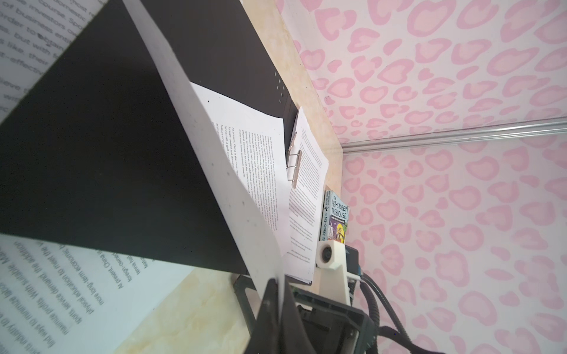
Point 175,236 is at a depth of 17.9 cm.
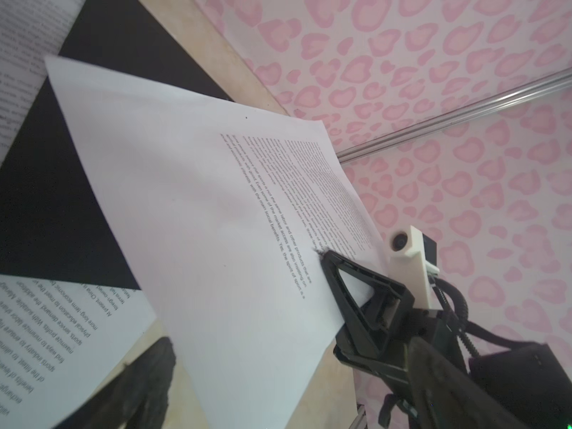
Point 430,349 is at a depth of 8.2 cm.
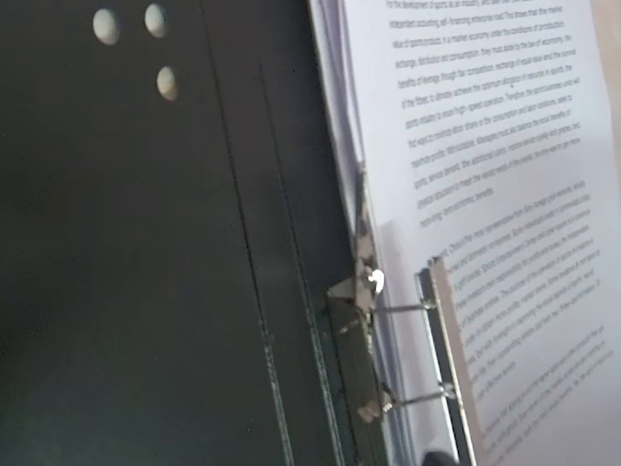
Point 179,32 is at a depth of 14.1 cm.
